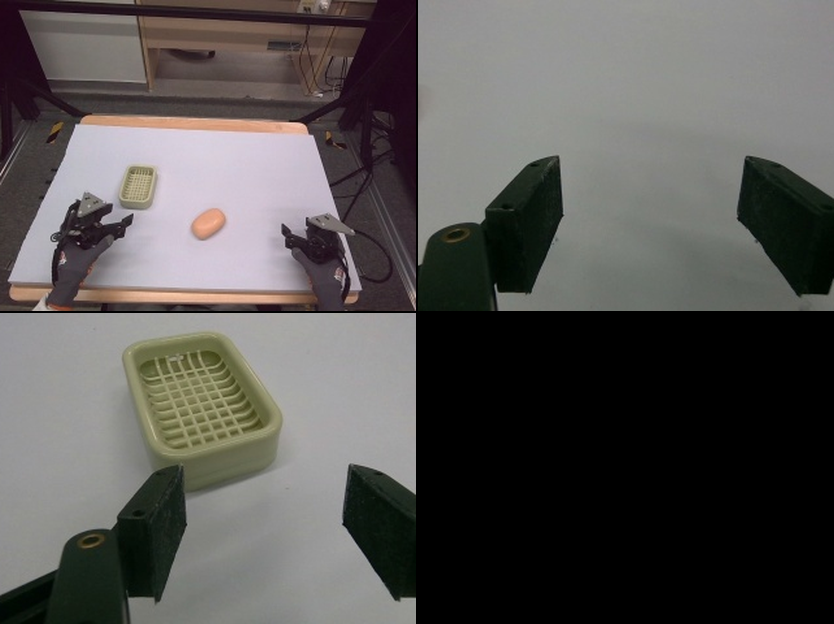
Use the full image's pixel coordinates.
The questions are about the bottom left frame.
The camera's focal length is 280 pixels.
Point 299,602 and point 357,425: how much farther off is the second one (cm)?
7.2 centimeters
Depth order question: does point 339,482 come after point 61,348 going away from the camera? Write 1 for yes and 0 for no.
0
what is distance between point 357,425 and point 299,602
Measure in cm.
14.4 centimeters
What depth does the camera see point 366,394 at (cm)?
23.3 centimeters
How far is point 280,523 from where the picture was taken (cm)?
16.5 centimeters
How far into the scene is point 319,488, counting from the camera (cm)?
17.8 centimeters
